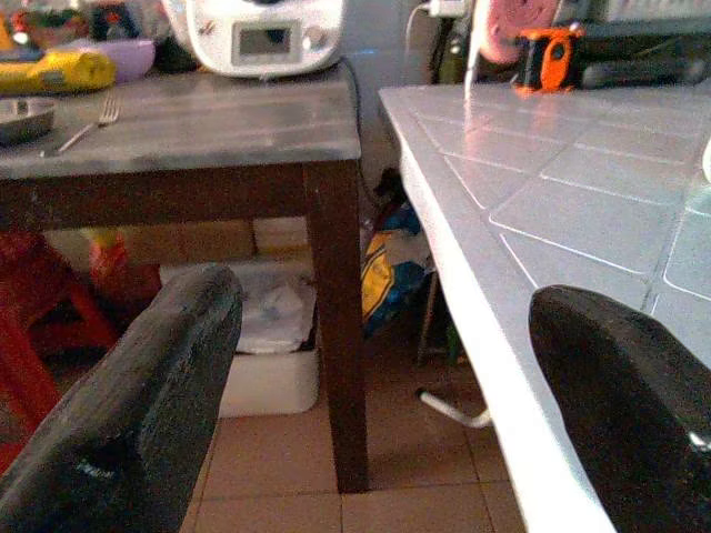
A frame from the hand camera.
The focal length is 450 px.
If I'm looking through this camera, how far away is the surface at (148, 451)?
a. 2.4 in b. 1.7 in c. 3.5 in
a
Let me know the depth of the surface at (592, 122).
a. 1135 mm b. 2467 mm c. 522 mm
c
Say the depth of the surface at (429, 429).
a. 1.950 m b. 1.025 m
b
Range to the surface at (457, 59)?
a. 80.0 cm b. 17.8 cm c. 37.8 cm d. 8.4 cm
a
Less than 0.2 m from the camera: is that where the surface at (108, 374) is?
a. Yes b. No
a
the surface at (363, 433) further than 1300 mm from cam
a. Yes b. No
b
